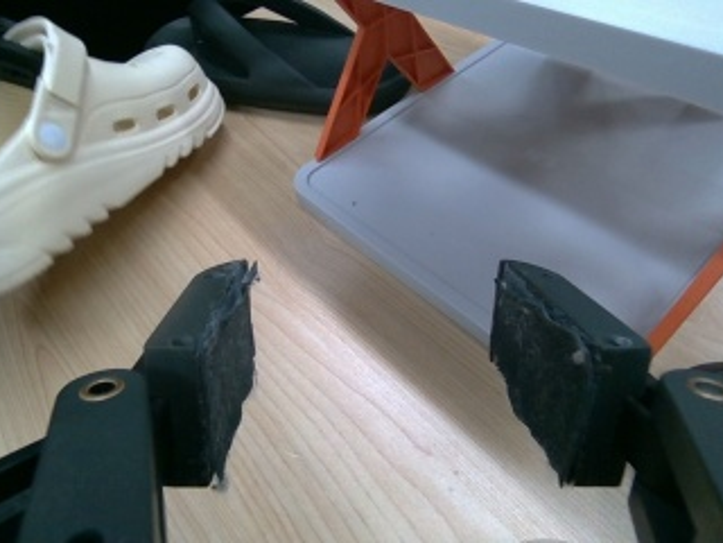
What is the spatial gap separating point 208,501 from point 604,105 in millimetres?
362

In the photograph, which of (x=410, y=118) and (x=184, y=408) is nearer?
(x=184, y=408)

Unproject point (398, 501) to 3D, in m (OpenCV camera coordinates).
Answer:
(0.016, 0.103, 0.222)

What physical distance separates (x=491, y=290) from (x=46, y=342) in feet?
0.886

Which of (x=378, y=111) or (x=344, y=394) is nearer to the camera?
(x=344, y=394)

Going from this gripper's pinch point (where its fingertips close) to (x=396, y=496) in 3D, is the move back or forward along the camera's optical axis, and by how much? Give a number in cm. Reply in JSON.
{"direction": "forward", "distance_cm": 11.0}

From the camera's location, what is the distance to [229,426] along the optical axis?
0.265 feet

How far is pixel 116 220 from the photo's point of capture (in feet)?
1.164

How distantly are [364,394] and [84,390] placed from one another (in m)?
0.199

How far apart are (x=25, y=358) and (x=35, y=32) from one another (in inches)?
7.65

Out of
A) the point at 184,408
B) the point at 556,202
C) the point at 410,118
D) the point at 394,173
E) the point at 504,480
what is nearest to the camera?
the point at 184,408

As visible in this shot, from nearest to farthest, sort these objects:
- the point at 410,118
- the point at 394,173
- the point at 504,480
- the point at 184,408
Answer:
the point at 184,408 → the point at 504,480 → the point at 394,173 → the point at 410,118

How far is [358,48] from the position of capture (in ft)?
1.048

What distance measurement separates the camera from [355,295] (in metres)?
0.293

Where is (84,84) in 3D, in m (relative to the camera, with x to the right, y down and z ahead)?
(-0.159, -0.107, 0.272)

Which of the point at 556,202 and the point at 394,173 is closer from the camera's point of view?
the point at 556,202

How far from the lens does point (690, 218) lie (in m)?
0.293

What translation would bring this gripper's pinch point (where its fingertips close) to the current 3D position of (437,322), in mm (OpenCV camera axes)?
(39, 22, 164)

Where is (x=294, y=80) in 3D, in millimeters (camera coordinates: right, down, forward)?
(-54, -154, 392)

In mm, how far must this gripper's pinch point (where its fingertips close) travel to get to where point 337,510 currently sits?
149

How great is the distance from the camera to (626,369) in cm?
7.1

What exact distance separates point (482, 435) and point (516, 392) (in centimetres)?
15.5

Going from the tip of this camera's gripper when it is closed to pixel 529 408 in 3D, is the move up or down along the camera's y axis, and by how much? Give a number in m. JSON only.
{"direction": "down", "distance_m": 0.018}

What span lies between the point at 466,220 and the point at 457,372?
0.099 metres

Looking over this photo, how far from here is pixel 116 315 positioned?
0.300 m

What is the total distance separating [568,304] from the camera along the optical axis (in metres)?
0.083

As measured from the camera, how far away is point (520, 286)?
93mm
